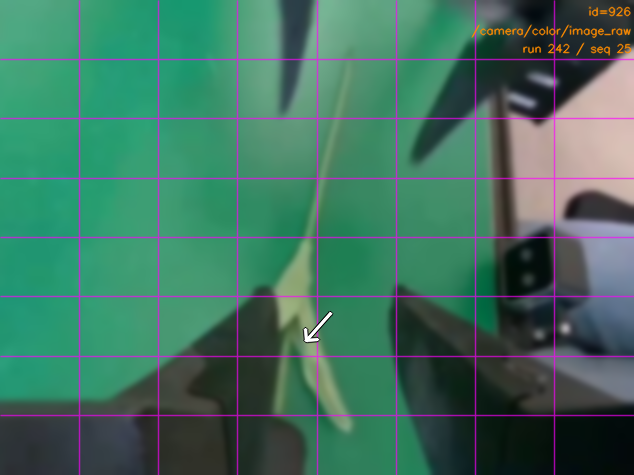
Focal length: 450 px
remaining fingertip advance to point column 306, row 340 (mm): 128
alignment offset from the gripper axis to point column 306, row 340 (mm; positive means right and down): -5, +94
